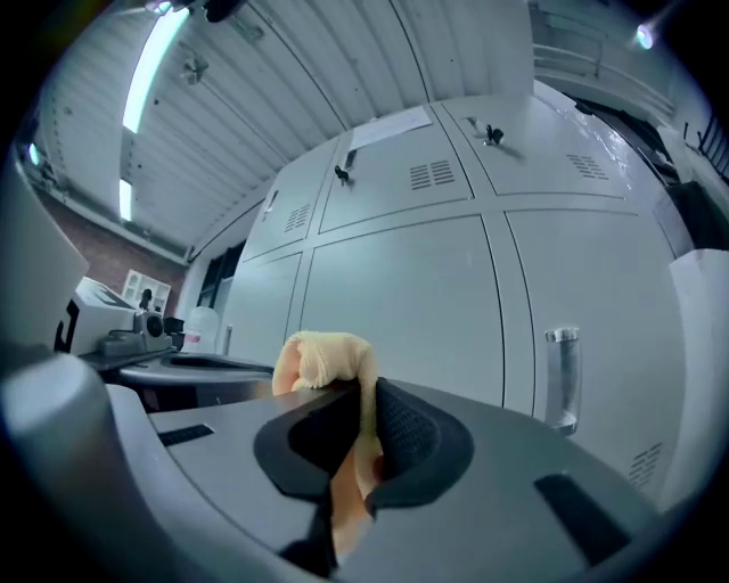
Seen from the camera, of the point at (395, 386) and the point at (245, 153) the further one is the point at (245, 153).
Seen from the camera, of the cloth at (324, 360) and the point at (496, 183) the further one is the point at (496, 183).
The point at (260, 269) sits 36 centimeters from the camera.
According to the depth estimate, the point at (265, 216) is 45 centimeters from the camera.
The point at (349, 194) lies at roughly 30 centimeters from the camera.
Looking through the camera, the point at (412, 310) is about 19 centimeters away.
